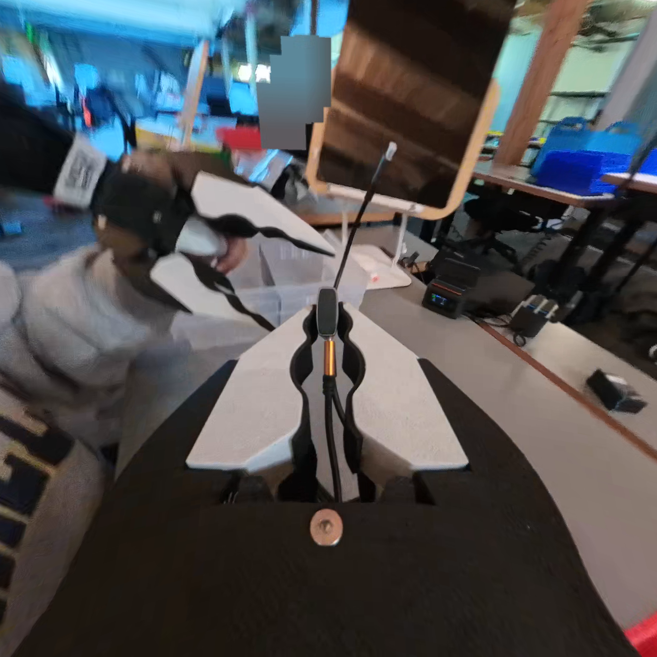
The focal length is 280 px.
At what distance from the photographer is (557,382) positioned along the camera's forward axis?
1.436 ft

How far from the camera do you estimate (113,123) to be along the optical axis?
3.98m

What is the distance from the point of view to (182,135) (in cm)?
84.4

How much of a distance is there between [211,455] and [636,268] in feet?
9.42

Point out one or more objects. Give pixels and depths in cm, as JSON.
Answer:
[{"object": "hub", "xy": [327, 311], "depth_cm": 12.2}, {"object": "gold plug", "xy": [329, 358], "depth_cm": 12.6}]

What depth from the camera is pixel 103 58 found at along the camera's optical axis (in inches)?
165.96

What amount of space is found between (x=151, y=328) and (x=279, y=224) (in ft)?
0.69

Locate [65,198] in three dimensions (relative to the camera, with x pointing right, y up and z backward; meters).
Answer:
(-0.154, 0.077, -0.168)

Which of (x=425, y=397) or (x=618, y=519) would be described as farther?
(x=618, y=519)

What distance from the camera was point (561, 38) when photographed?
2.02m

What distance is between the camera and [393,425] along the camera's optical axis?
0.07m

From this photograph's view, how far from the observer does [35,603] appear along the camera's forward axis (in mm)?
192

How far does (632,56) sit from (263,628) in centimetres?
445.6

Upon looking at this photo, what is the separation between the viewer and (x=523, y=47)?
3.67 m

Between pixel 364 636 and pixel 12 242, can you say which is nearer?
pixel 364 636

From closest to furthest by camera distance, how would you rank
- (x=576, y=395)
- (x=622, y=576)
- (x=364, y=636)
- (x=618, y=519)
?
(x=364, y=636), (x=622, y=576), (x=618, y=519), (x=576, y=395)

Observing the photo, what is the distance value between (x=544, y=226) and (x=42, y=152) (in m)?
2.83

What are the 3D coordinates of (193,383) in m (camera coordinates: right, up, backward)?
(-0.179, -0.073, -0.377)
